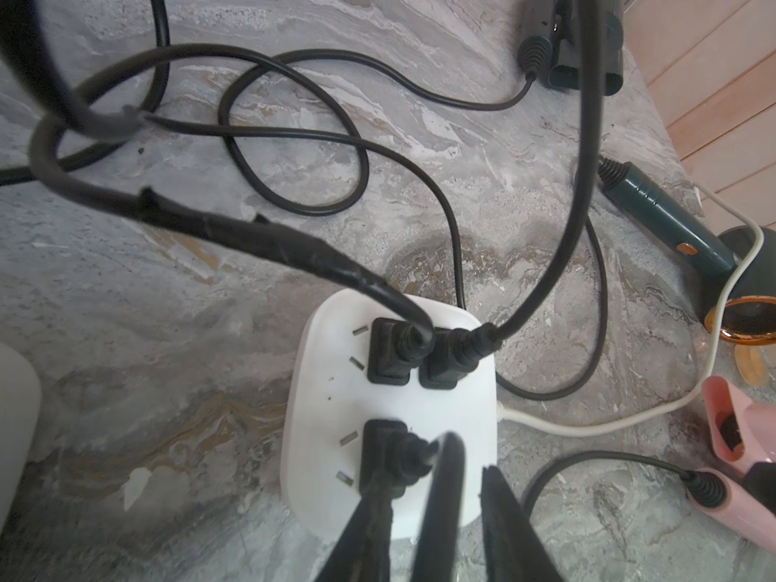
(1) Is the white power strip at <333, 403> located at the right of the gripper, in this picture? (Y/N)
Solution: N.
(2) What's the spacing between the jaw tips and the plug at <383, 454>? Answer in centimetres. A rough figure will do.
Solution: Roughly 3 cm.
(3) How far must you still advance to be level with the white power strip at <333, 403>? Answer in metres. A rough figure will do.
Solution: I'd say 0.03 m.
